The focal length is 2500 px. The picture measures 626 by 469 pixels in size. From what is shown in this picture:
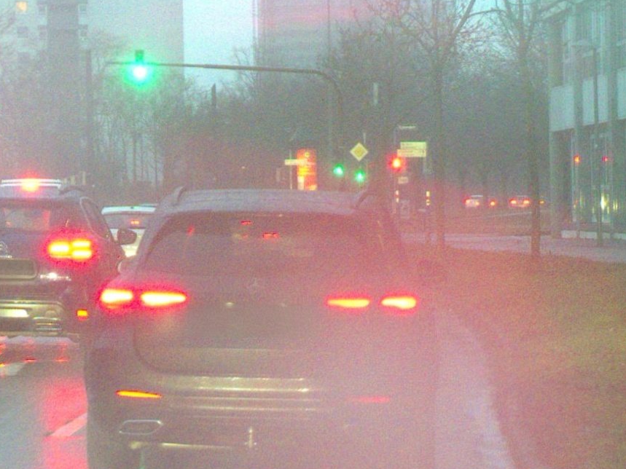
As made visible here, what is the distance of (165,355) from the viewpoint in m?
12.3

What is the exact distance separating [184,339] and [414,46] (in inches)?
99.9

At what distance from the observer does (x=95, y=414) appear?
12305mm

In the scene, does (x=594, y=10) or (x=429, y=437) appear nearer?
(x=594, y=10)

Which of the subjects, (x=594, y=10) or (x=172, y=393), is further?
(x=172, y=393)

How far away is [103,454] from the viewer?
12.2m

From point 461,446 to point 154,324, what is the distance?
5.30 feet

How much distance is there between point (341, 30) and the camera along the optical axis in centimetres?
1224

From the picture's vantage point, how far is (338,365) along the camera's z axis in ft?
40.4

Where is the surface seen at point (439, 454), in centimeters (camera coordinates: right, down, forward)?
(62, 107, 1224)

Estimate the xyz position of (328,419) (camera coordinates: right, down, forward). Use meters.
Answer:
(0.07, 0.90, 12.22)

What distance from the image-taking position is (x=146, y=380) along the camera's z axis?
12.3 m

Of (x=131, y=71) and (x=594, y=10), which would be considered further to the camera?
(x=131, y=71)

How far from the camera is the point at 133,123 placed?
482 inches

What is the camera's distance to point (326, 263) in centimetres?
1229

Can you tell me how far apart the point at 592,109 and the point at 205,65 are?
251 cm

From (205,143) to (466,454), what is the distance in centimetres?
198

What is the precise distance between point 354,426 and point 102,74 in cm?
211

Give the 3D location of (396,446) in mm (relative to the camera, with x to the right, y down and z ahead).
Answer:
(408, 1027, 12256)

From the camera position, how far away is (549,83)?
10.4 metres

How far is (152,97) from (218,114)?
1.11 feet
